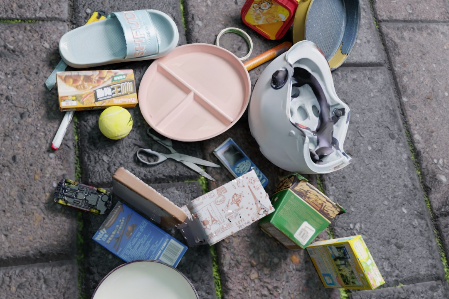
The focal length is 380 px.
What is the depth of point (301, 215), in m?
0.676
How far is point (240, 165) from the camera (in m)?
0.773
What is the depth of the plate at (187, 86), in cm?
77.9
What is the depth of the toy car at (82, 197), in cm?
71.1
